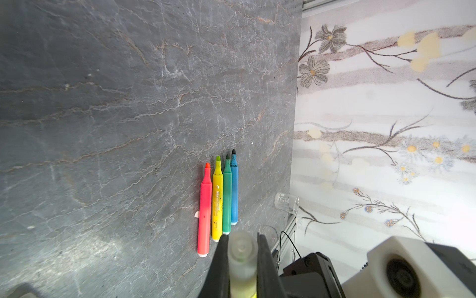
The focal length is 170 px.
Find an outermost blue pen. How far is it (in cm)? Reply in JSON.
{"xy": [233, 165], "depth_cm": 27.0}
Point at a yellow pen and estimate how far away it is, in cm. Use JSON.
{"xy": [217, 196], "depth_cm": 23.8}
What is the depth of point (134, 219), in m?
0.160
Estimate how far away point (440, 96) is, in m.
0.437
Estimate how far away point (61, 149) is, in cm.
11.5
